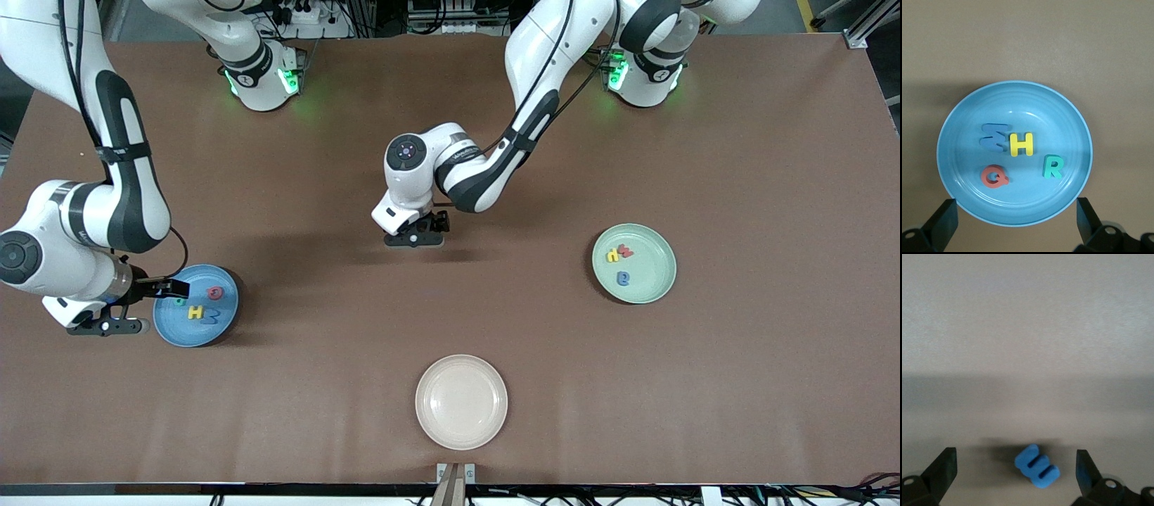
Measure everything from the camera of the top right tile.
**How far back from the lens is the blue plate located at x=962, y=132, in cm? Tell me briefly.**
The camera sees the blue plate located at x=962, y=132 at a depth of 26.1 centimeters.

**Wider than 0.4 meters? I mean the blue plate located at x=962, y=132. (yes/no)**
No.

